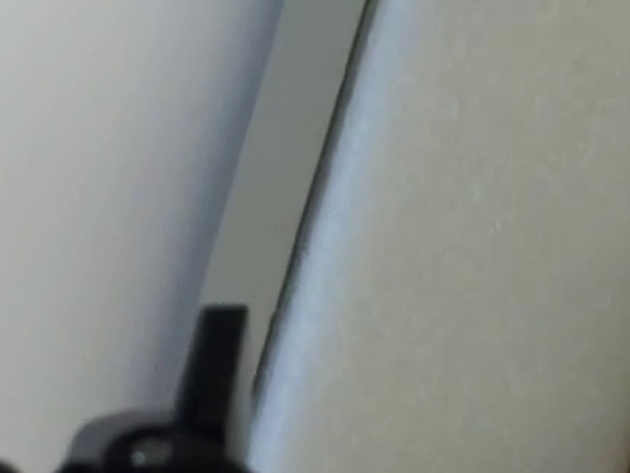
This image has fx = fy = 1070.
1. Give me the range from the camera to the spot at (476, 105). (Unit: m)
0.249
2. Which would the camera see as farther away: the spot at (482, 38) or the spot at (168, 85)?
spot at (168, 85)
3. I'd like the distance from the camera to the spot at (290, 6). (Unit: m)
0.278
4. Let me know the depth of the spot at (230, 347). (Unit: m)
0.141
